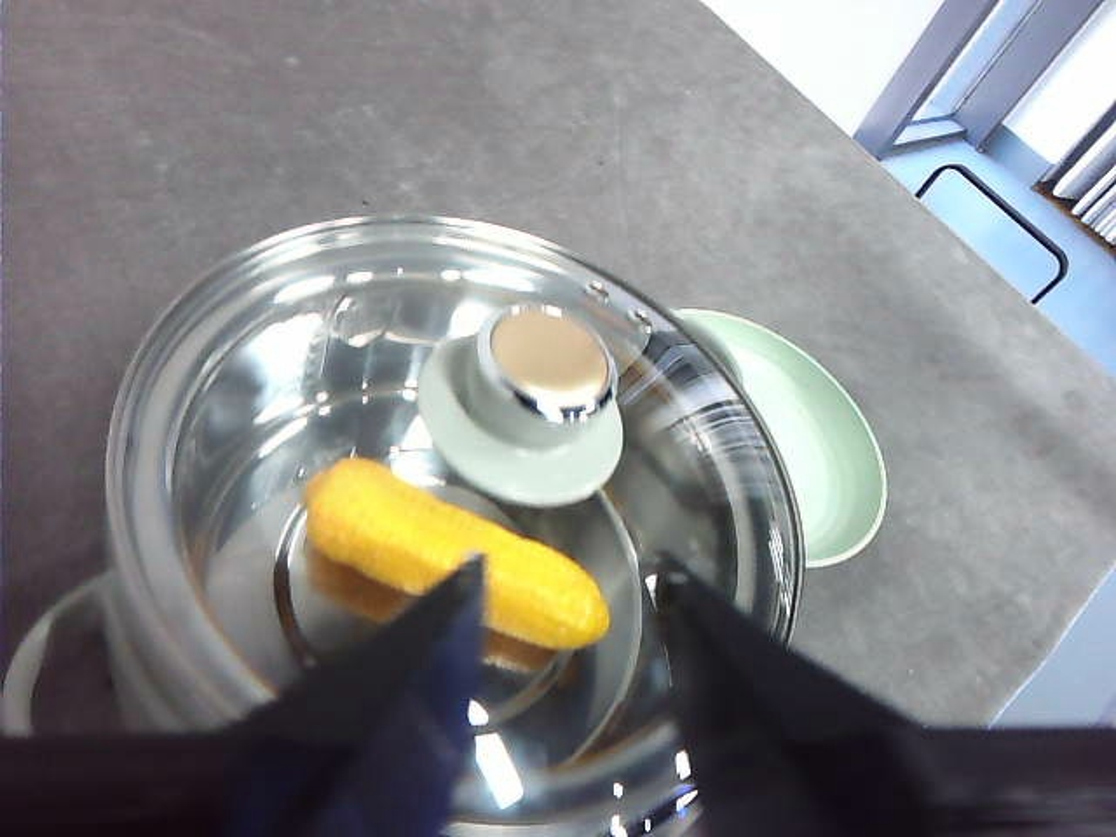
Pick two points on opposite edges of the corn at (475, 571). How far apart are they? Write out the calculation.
Real span ~ 13.1 cm
Edge pixels: (308, 488), (603, 634)
Apparent span = sqrt((603 - 308)**2 + (634 - 488)**2) = 329 px
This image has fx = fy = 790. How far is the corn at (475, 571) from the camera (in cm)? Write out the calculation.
Distance = focal length * real span / apparent span = 790 * 13.1 / 329 = 31.5 cm
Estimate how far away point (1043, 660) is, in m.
0.507
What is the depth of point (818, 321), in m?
0.651
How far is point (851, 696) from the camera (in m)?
0.085
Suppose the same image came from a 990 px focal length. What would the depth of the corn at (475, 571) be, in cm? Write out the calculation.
Distance = focal length * real span / apparent span = 990 * 13.1 / 329 = 39.4 cm
